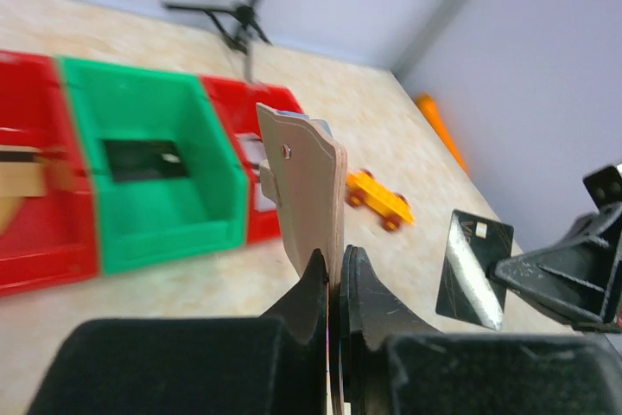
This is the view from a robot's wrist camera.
Operator: Which direction should the gripper move sideways to give the green bin at (169, 176) a wide berth?
Robot: right
Operator: When the green bin at (169, 176) is moved to the red bin at (41, 255), does it go right or left in the photo?
Robot: left
Operator: Looking from the green bin at (169, 176) in the image, is the red bin at (41, 255) up or down?
Robot: down
Operator: To get to the green bin at (169, 176), which way along the depth axis does the red bin at (41, 255) move, closer to the camera or farther from it?
Robot: farther
